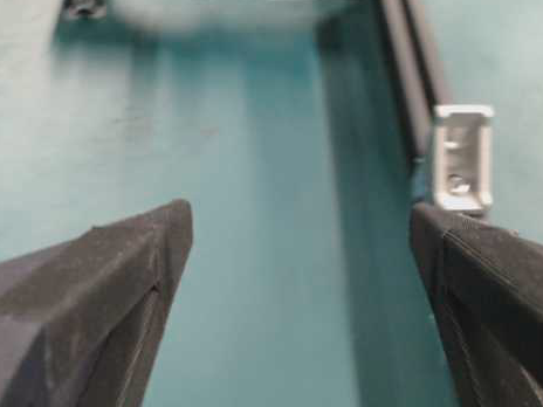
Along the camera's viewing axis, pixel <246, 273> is 280 millimeters out.
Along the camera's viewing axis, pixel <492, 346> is 131 millimeters out.
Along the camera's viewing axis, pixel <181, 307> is 268 millimeters out.
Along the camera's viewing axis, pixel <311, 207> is 305 millimeters out.
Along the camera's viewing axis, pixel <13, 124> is 326 millimeters out.
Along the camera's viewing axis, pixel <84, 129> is 326 millimeters out.
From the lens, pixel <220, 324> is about 264 millimeters away.
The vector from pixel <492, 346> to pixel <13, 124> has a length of 254 millimeters.
